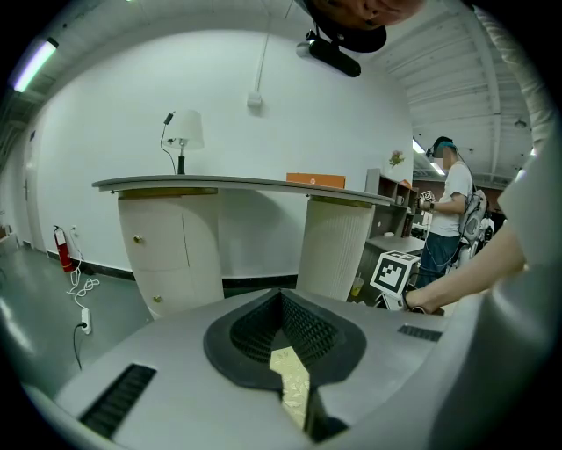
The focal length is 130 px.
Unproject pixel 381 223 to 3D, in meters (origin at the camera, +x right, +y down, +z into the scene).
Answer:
(1.039, -0.019, 1.158)

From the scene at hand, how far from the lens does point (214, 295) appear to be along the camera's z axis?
1.675 feet

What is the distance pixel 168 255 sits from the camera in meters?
0.323

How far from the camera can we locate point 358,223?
443 mm

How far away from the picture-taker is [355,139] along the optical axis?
886mm

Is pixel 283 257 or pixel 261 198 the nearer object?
pixel 261 198

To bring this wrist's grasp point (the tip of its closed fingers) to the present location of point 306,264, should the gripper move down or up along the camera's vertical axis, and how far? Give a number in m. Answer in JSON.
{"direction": "down", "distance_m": 0.117}

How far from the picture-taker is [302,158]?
83.6 centimetres

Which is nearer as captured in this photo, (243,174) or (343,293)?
(343,293)

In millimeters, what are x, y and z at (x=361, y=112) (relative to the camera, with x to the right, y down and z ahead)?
(716, -994, 838)

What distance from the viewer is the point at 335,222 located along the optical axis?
0.452m

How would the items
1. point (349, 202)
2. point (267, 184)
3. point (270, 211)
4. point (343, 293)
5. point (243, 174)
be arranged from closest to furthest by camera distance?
1. point (267, 184)
2. point (349, 202)
3. point (343, 293)
4. point (243, 174)
5. point (270, 211)

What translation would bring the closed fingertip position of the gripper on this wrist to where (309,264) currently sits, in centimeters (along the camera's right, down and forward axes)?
(12.1, 11.3, 44.0)

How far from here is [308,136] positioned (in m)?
0.804

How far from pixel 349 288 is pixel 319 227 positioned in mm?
361

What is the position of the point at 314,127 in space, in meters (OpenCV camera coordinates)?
(0.249, -0.696, 0.794)

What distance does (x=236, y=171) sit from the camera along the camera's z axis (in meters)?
0.762

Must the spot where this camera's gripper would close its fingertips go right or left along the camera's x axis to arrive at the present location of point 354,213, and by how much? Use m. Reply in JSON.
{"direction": "right", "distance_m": 0.255}

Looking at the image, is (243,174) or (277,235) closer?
(243,174)

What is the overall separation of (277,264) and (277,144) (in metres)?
0.841

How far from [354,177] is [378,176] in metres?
0.199

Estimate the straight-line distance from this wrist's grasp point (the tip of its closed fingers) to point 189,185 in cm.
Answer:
29.7

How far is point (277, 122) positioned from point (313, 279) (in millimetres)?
936

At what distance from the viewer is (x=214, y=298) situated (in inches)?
20.06

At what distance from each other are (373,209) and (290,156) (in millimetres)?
771

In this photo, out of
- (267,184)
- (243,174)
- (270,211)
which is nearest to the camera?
(267,184)

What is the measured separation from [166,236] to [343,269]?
2.055 feet
